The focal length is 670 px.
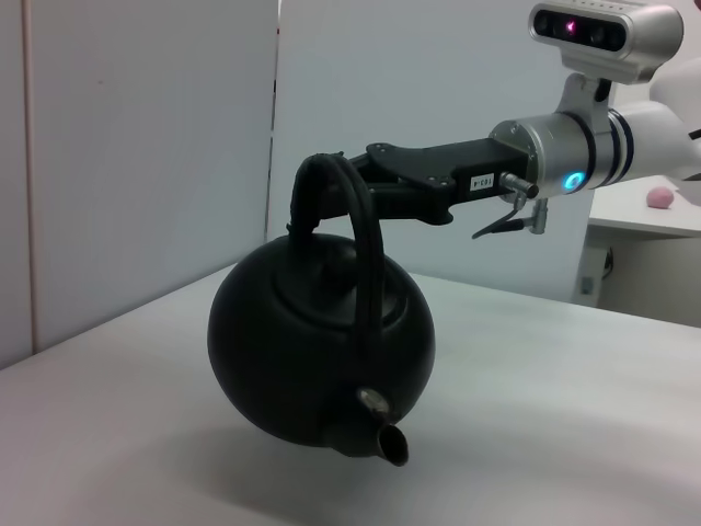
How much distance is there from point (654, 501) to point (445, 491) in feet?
0.42

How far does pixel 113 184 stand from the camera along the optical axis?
0.58 metres

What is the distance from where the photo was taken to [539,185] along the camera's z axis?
1.279ft

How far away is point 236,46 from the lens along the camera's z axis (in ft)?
2.37

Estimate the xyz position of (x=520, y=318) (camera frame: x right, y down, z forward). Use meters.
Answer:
(0.187, 0.056, 0.702)

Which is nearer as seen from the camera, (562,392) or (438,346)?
(562,392)

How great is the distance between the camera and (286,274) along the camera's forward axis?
33.6 cm

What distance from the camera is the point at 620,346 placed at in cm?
64.8

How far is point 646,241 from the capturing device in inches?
67.15

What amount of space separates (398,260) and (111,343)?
390 millimetres

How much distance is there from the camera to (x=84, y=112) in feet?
1.74

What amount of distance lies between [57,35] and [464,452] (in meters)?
0.41

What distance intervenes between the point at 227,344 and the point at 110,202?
0.981 feet

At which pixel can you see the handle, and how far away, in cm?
[367, 258], 29.4 cm

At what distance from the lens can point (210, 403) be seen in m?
0.47

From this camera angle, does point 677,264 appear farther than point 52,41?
Yes

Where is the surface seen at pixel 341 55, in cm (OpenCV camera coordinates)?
(-0.2, -24.9, 79.3)

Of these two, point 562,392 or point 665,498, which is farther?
point 562,392

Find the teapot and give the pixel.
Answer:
(308, 351)
